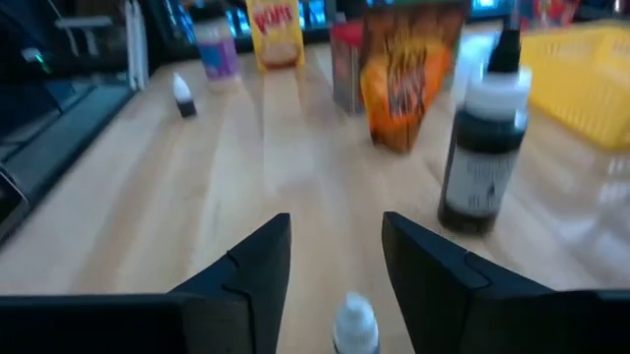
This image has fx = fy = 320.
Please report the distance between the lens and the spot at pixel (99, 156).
321 mm
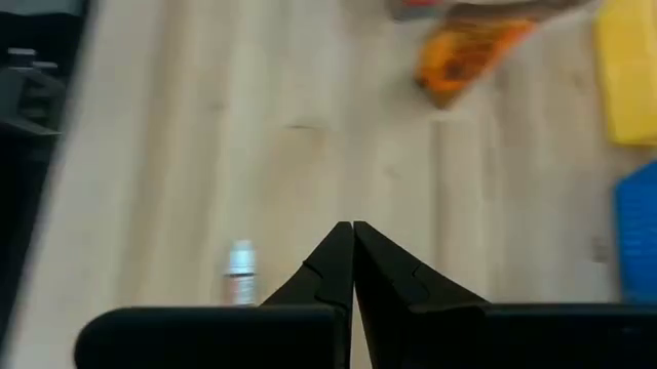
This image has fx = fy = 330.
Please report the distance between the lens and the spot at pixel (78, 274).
259 mm
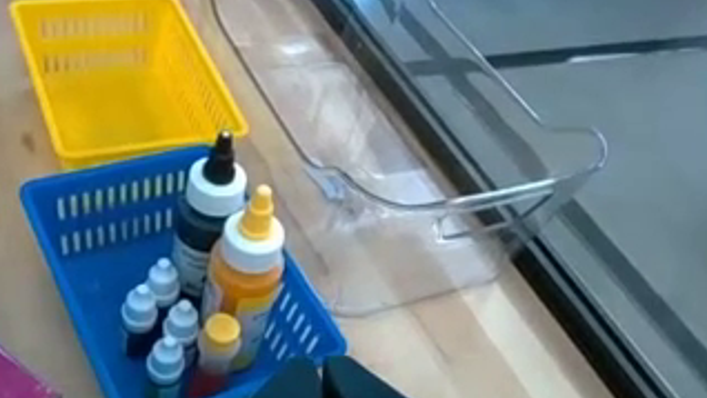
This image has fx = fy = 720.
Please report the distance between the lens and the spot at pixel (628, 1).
2860 mm
